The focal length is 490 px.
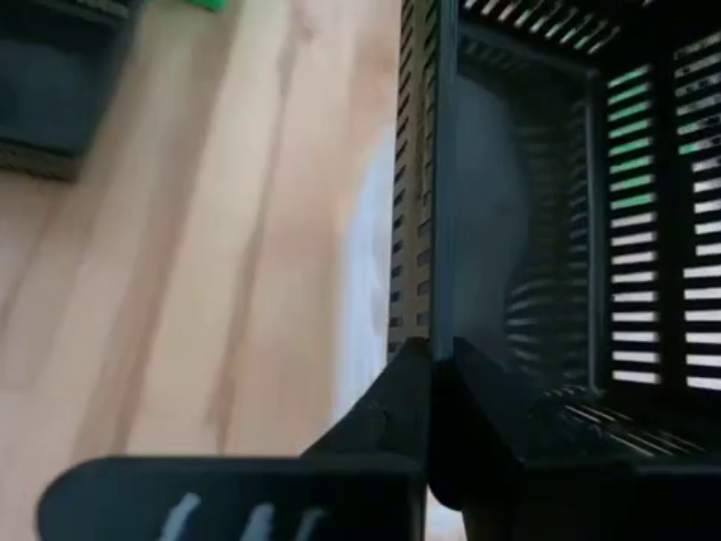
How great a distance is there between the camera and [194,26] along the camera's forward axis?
1.178 ft

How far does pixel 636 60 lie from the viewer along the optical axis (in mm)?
188

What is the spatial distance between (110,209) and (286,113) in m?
0.138

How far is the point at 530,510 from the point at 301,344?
0.805ft

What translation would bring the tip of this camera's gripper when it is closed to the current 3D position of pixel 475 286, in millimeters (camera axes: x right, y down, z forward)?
(25, -13, 61)

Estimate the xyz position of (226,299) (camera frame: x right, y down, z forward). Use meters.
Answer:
(-0.078, 0.017, 0.289)

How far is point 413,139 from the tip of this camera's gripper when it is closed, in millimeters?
58

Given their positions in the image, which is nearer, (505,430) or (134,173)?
(505,430)

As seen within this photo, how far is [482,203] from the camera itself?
0.582ft

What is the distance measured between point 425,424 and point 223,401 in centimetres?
22.3

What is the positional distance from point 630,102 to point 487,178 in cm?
6.8

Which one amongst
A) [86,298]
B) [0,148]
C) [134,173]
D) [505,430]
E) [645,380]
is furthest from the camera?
[134,173]

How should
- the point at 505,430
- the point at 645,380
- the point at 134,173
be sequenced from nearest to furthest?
1. the point at 505,430
2. the point at 645,380
3. the point at 134,173

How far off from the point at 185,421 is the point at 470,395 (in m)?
0.220

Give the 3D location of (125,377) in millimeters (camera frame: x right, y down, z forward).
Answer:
(-121, 56, 256)

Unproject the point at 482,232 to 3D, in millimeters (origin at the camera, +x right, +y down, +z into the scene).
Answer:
(45, -14, 175)

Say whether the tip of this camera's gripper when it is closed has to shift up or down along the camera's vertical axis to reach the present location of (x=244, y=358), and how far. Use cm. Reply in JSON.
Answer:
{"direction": "down", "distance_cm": 3.1}

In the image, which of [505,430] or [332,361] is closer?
[505,430]

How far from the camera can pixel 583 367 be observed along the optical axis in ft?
0.574

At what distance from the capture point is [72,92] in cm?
30.5

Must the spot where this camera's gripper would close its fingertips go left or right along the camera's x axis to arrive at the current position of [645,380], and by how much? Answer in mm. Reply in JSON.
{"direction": "right", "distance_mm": 83}

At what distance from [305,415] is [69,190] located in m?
0.186

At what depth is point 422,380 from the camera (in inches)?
3.15

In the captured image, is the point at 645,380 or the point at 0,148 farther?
the point at 0,148

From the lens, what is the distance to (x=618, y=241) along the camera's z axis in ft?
0.599

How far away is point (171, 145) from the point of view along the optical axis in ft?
1.039

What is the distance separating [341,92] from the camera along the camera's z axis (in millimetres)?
381
